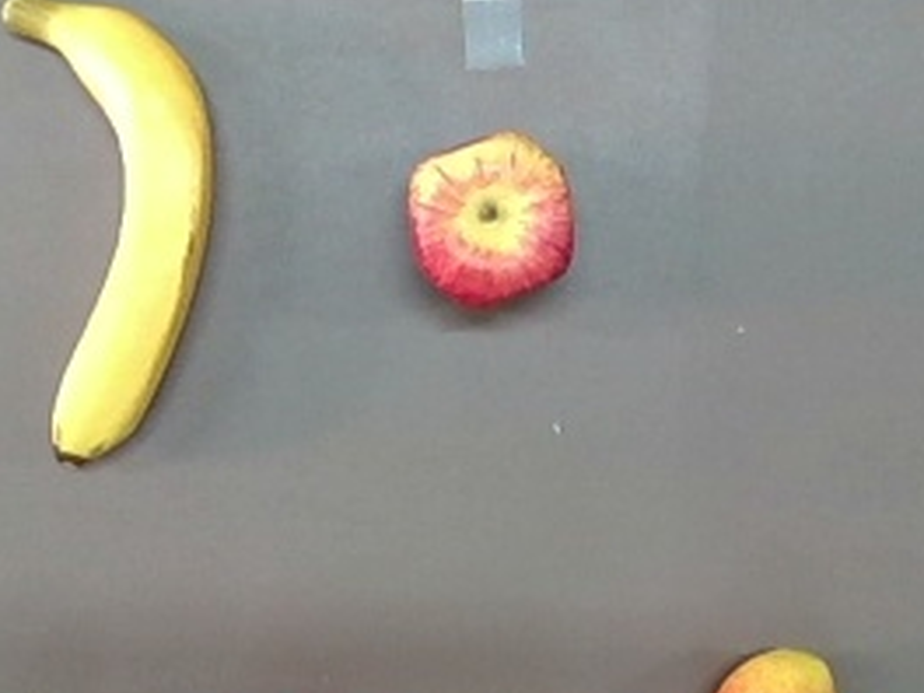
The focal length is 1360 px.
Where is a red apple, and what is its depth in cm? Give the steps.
Location: (491, 201)
Edge pixels: (417, 248), (568, 193)
Size in pixels = √((568 − 417)² + (248 − 193)²) = 161 px
Physical size ≈ 6.1 cm
Depth = focal length × physical size ÷ size in pixels = 1360 × 6.1 ÷ 161 = 51.5 cm
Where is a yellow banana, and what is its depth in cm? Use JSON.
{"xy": [117, 54], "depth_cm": 53.2}
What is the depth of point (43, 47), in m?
0.560
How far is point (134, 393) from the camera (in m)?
0.554
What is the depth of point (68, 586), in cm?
58.7
